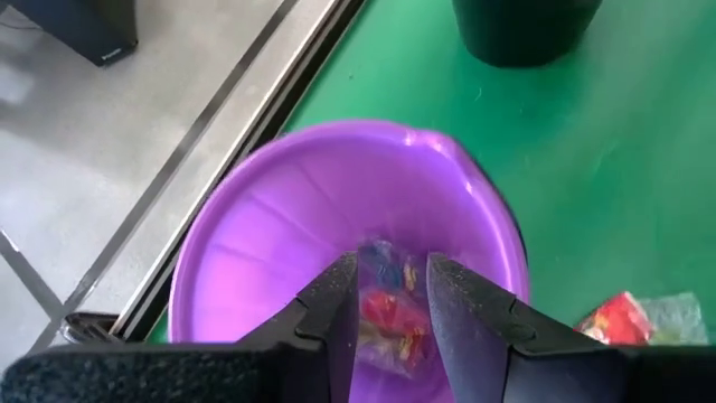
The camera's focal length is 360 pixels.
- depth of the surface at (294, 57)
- 37 cm
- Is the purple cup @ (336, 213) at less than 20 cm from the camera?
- no
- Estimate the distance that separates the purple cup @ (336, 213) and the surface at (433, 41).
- 21 cm
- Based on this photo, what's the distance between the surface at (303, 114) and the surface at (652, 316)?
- 32 cm
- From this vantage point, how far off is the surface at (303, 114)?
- 37 cm
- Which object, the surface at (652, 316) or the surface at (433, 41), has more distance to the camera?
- the surface at (433, 41)
